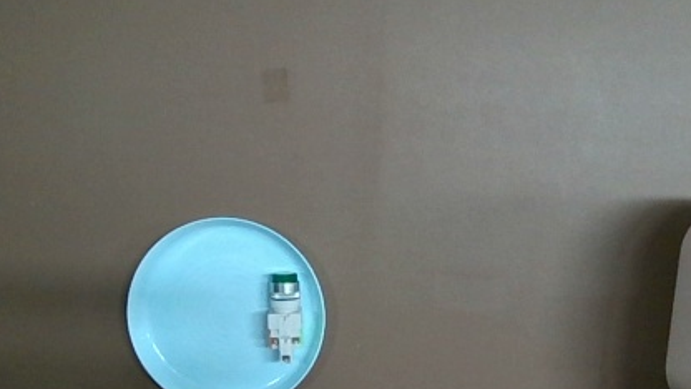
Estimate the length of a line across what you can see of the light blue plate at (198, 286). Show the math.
Actual span ≈ 18.6 cm
Opposite edges: (127, 315), (324, 315)
Span in pixels = 324 - 127 = 197 px
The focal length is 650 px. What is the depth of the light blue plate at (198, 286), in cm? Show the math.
Distance from the camera = focal length × actual span / span in pixels = 650 × 18.6 / 197 = 61.4 cm
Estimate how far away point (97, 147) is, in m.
0.595
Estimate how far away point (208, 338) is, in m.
0.616
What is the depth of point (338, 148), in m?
0.591
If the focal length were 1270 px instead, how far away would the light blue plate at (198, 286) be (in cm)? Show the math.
Distance from the camera = focal length × actual span / span in pixels = 1270 × 18.6 / 197 = 119.9 cm
